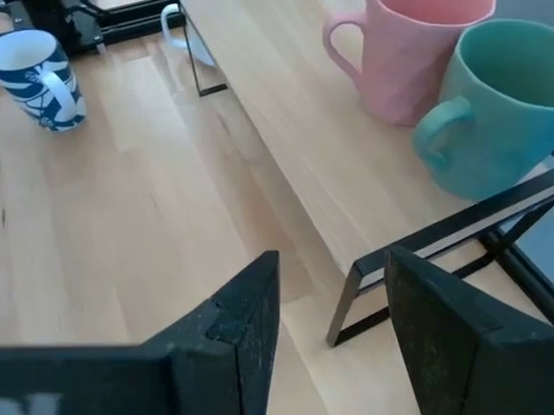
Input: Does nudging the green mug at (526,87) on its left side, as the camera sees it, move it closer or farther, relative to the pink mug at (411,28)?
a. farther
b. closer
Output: a. farther
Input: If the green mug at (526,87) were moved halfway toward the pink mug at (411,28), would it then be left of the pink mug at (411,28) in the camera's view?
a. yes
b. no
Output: b. no
